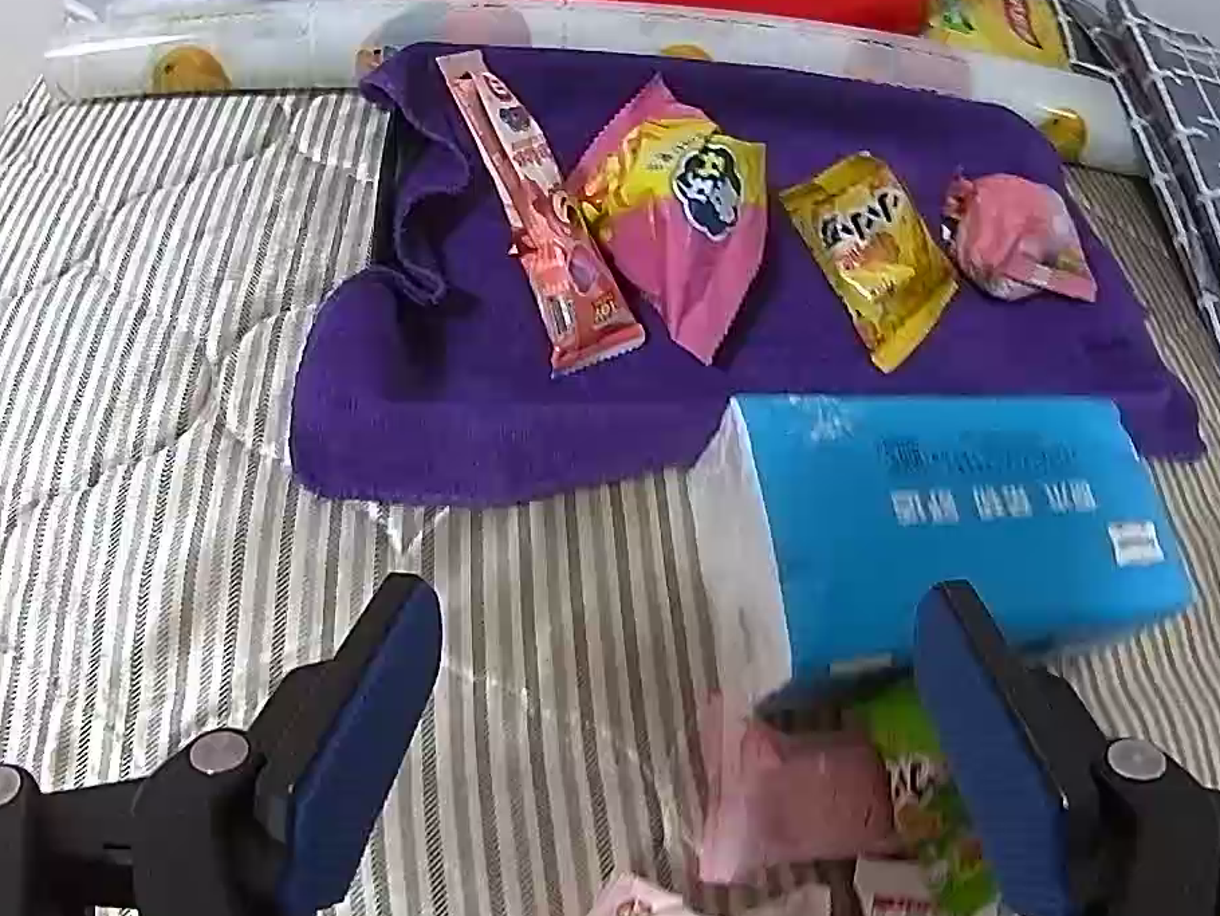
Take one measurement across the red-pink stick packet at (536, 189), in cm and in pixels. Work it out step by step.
Actual size: about 11.1 cm
Endpoints: (493, 74), (602, 361)
Apparent size = sqrt((602 - 493)^2 + (361 - 74)^2) = 307 px
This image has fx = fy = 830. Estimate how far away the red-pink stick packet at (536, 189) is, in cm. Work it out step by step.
Distance from the camera = focal length * actual size / apparent size = 830 * 11.1 / 307 = 30.0 cm
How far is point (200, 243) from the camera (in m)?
0.303
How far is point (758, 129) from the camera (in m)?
0.406
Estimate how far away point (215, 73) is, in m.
0.333
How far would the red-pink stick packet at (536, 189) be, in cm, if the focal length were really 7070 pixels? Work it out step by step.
Distance from the camera = focal length * actual size / apparent size = 7070 * 11.1 / 307 = 255.6 cm
